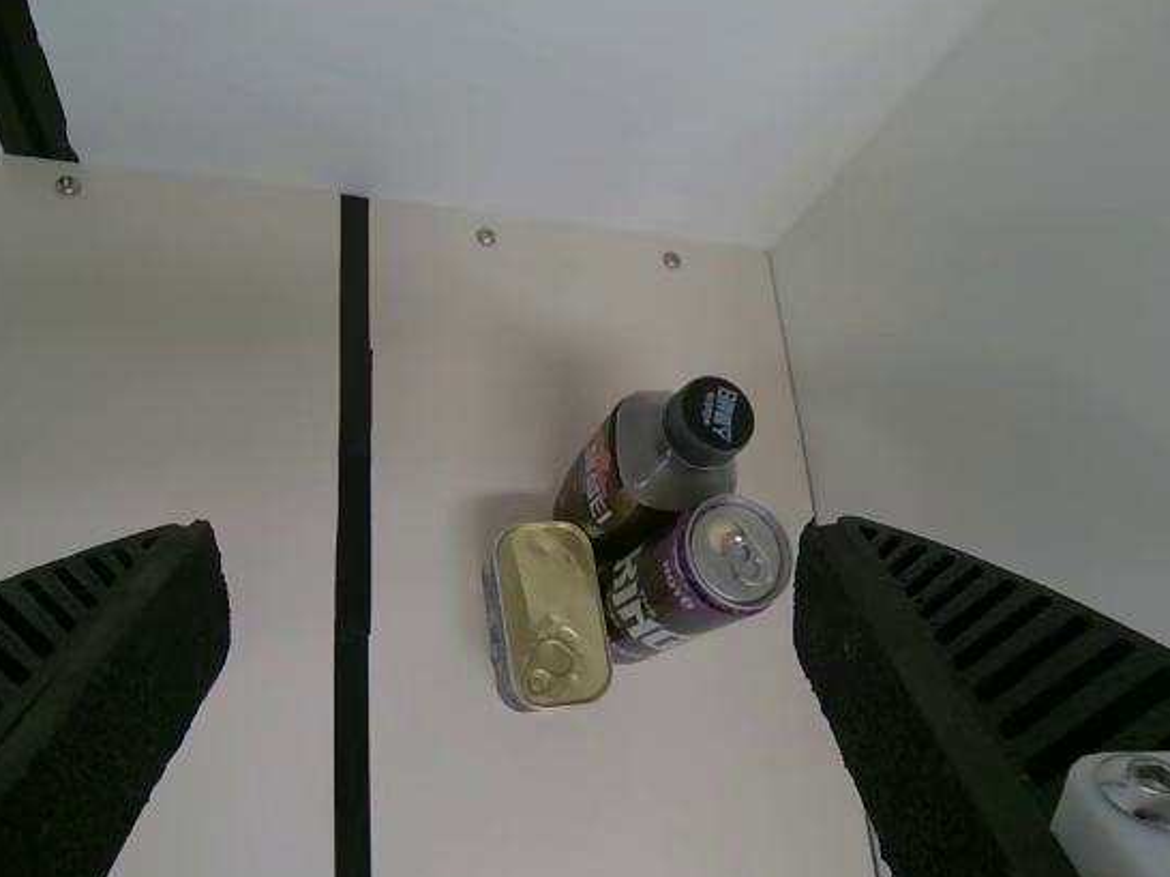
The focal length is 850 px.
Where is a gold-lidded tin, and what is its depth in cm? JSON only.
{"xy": [543, 607], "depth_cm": 45.1}
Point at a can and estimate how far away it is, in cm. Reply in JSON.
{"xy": [721, 565], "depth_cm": 37.8}
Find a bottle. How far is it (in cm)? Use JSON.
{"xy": [663, 449], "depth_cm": 40.3}
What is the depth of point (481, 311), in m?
0.558
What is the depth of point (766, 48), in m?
0.473
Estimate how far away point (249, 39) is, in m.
0.438
